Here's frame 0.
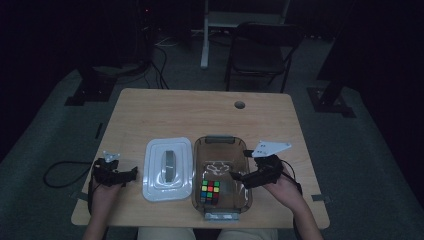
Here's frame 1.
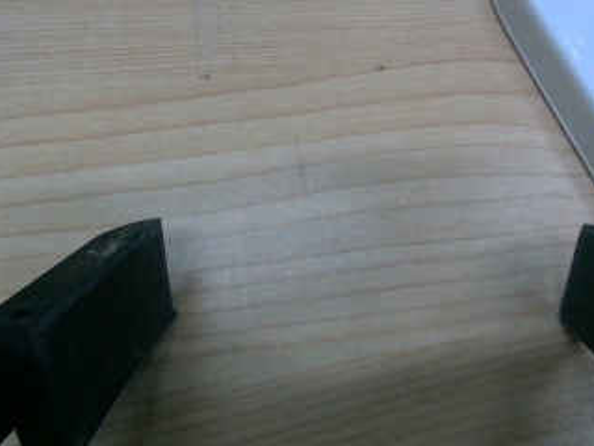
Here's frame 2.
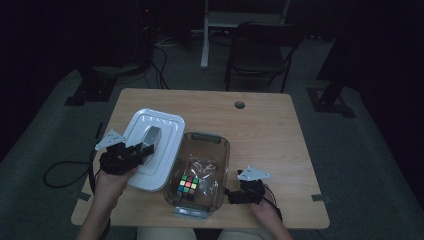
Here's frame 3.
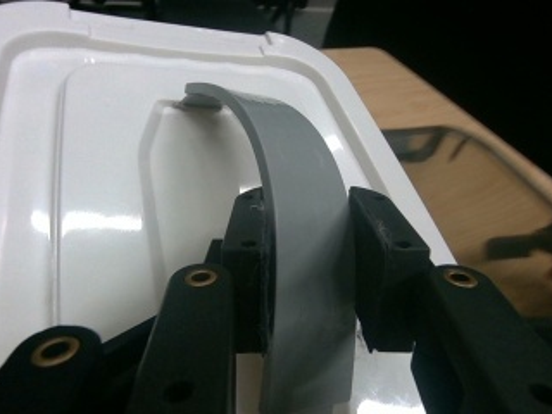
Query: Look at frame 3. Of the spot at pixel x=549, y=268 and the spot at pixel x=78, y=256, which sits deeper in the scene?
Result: the spot at pixel x=549, y=268
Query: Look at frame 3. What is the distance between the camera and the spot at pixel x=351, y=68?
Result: about 62.0 cm
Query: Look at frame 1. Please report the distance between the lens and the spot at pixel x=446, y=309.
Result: about 9.4 cm
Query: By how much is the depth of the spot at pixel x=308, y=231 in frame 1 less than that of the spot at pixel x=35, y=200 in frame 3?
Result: 2.1 cm
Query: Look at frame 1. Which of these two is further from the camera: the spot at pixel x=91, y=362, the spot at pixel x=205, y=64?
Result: the spot at pixel x=205, y=64
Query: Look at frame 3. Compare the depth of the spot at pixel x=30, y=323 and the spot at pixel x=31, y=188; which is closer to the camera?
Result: the spot at pixel x=30, y=323
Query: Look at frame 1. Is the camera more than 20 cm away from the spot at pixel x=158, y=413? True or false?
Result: false
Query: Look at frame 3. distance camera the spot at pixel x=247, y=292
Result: about 7.9 cm
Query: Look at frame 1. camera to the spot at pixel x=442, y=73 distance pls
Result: about 12.4 cm
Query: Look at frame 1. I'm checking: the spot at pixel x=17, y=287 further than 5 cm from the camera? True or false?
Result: true
